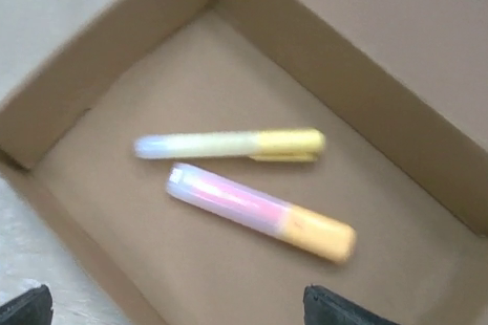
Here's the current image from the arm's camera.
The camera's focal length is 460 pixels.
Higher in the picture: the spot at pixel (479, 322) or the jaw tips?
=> In the picture, the jaw tips appear higher than the spot at pixel (479, 322).
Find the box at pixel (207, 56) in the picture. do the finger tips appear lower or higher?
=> The finger tips are lower in the picture.
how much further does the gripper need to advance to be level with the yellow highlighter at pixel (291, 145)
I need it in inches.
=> Around 5.4 in to go.
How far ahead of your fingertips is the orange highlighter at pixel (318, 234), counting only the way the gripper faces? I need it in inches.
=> 3.5 in in the pointing direction.
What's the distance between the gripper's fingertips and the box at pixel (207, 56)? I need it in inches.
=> About 8.6 in.
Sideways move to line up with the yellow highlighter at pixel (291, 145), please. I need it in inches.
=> Roughly 2.7 in to the right.
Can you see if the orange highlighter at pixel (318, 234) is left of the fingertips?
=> No.
